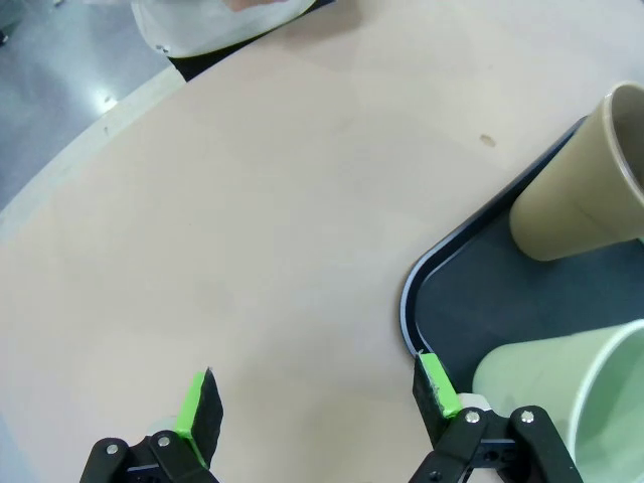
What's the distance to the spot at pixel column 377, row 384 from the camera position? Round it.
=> Estimated at 27 centimeters.
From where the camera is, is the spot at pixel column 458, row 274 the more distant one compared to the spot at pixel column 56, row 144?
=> no
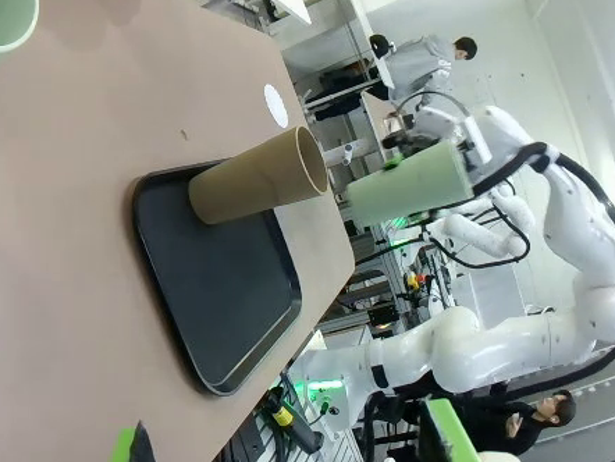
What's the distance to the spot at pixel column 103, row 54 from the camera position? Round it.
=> Estimated at 52 centimeters.
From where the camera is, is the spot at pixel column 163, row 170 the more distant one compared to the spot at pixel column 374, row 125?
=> no
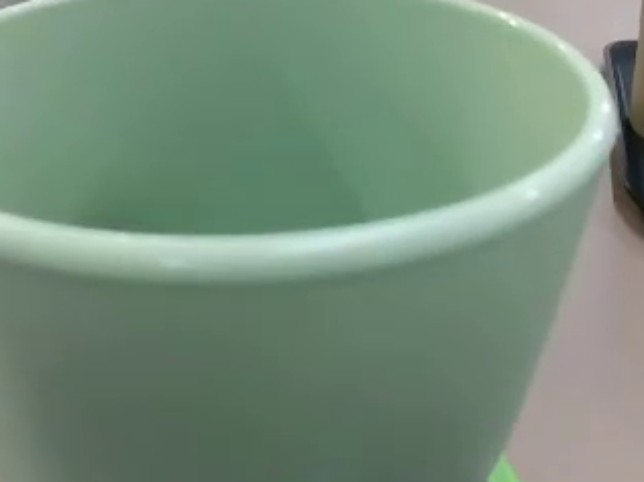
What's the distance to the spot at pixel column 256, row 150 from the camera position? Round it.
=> Estimated at 11 centimeters.
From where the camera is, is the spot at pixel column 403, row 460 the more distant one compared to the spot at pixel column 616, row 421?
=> no
